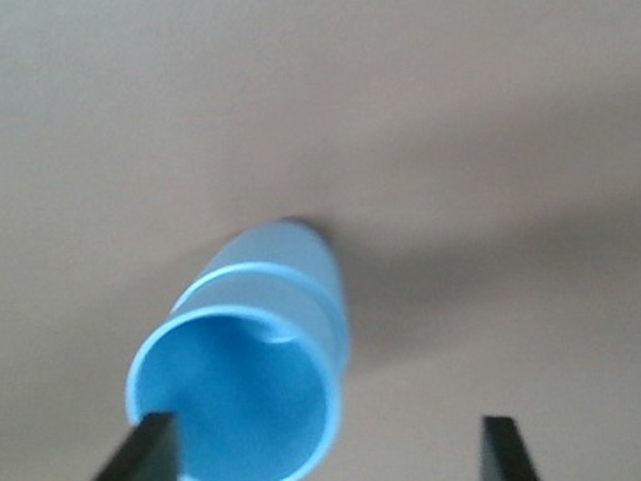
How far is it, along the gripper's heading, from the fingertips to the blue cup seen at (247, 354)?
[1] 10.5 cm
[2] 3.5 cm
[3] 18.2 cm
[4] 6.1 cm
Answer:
3
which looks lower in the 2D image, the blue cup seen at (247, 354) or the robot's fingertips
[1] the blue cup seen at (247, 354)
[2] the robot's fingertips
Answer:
2
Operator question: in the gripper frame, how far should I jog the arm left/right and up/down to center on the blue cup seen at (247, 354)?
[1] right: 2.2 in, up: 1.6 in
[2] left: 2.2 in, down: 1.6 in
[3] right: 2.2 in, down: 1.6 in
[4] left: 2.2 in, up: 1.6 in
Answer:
2
